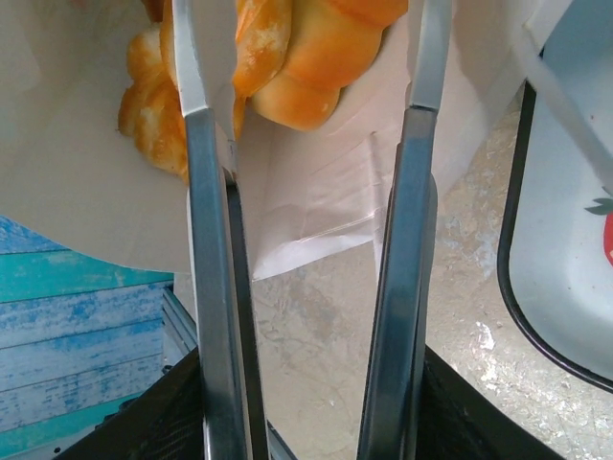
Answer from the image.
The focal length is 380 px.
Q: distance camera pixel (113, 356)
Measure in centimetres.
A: About 71.2 cm
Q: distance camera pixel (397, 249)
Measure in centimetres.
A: About 7.7 cm
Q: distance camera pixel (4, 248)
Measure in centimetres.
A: About 56.5 cm
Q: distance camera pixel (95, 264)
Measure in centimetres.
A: About 64.8 cm
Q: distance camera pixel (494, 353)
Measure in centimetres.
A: About 19.5 cm
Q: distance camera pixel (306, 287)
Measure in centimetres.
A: About 33.2 cm
